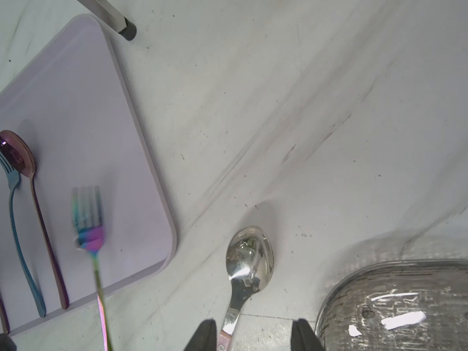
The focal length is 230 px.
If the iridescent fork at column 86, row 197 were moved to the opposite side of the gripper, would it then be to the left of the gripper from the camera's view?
No
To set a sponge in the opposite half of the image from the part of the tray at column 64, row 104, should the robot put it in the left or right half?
Right
